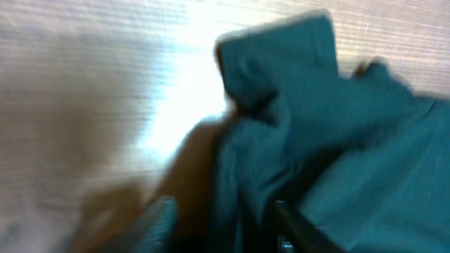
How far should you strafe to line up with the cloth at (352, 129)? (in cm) right: 9.0 cm
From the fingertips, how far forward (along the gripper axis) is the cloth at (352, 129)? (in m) 0.072 m
